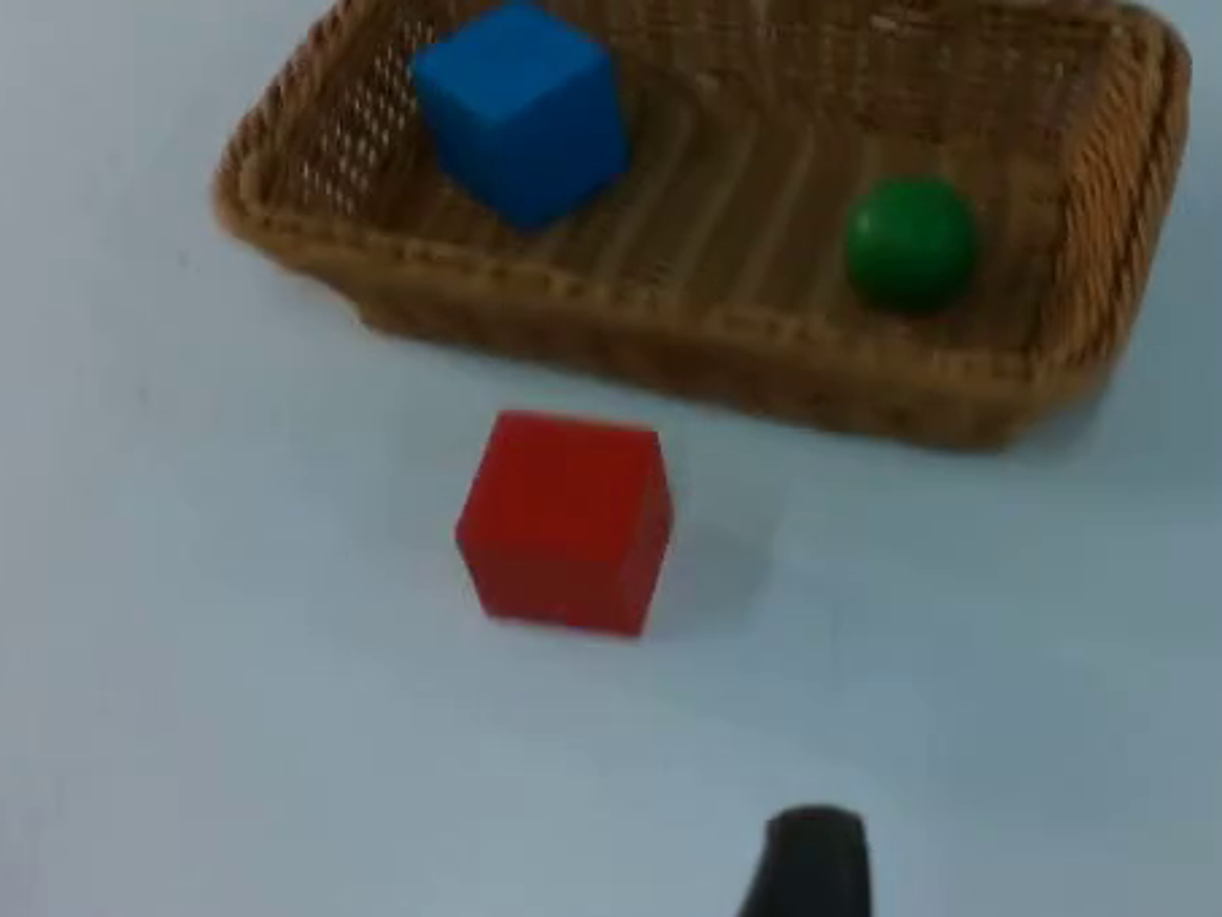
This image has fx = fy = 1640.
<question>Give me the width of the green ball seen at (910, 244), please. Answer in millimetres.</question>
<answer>43 mm</answer>
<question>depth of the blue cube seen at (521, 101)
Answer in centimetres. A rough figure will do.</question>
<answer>The blue cube seen at (521, 101) sits about 55 cm away.</answer>
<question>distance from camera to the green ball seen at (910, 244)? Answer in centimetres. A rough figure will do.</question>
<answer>The camera is 52 cm from the green ball seen at (910, 244).</answer>
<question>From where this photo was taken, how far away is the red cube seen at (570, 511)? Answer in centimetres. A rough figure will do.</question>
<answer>I'd say 47 cm.</answer>
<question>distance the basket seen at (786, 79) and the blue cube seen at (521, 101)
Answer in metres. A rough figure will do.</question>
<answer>Roughly 0.11 m.</answer>
